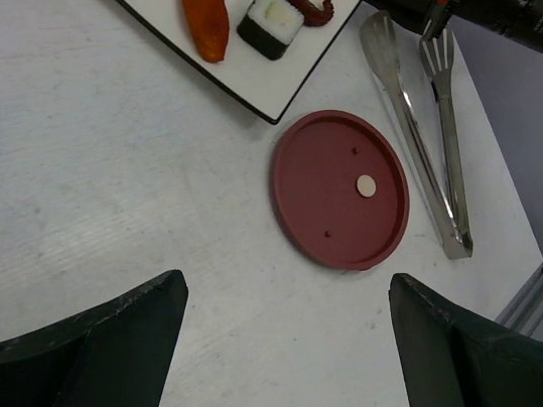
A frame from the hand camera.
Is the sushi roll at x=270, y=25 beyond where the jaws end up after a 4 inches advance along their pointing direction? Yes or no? Yes
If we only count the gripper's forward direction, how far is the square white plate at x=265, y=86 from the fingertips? Around 20.7 centimetres
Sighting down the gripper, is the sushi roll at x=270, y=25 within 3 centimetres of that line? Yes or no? Yes
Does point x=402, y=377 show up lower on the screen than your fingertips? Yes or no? Yes
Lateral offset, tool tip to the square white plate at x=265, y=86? 2.3 centimetres to the left
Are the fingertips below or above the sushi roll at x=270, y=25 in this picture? Below
